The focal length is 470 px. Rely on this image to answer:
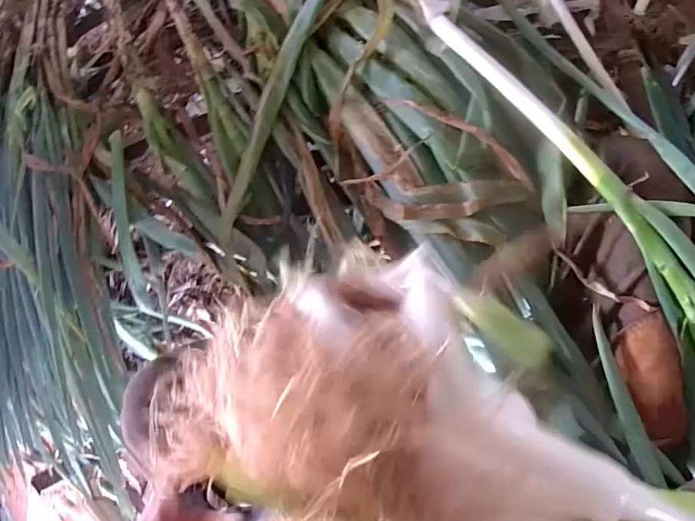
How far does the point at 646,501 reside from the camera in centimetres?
19.1

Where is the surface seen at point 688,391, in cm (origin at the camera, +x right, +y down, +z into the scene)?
(34.1, 12.9, 37.4)

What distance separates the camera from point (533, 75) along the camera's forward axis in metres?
0.495

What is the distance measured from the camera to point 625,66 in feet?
1.673

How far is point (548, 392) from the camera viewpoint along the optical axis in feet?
1.313

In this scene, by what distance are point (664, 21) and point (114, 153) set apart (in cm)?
106.5

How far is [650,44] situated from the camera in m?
0.785

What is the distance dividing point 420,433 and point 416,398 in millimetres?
15

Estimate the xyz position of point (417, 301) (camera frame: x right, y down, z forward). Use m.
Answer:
(0.028, 0.017, 0.191)

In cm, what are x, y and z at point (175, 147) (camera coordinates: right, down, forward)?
(-26.1, -16.9, 65.6)

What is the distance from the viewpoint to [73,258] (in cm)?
59.8

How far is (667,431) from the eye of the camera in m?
0.358

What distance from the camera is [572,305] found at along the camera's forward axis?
0.454 metres

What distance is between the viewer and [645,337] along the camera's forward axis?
1.260 feet
